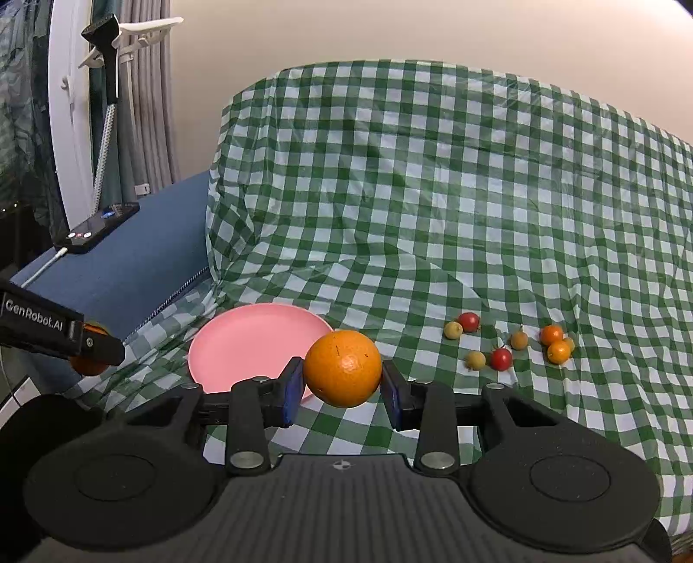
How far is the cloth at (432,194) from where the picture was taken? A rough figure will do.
about 26 in
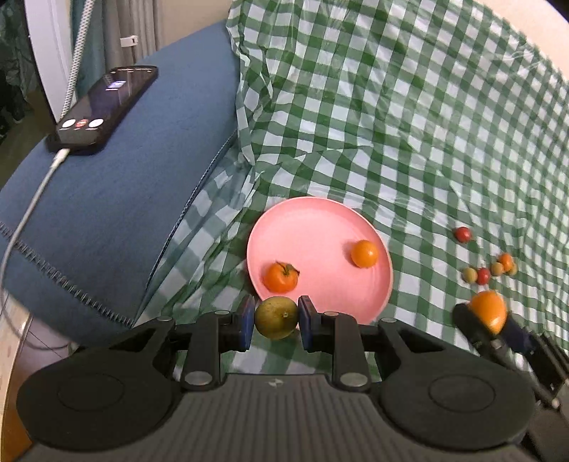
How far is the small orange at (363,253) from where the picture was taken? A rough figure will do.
about 13 in
